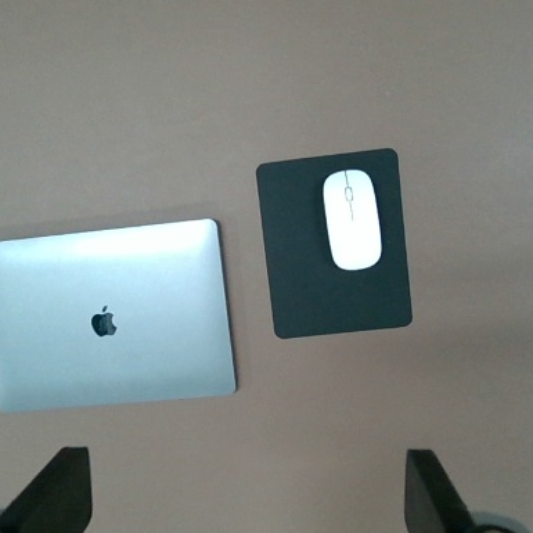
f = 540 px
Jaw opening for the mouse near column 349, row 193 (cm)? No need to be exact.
6 cm
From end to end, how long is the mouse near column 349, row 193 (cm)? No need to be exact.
11 cm
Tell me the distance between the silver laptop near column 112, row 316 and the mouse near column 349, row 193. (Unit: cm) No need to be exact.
32 cm
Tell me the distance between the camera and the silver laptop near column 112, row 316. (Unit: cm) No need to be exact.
65 cm
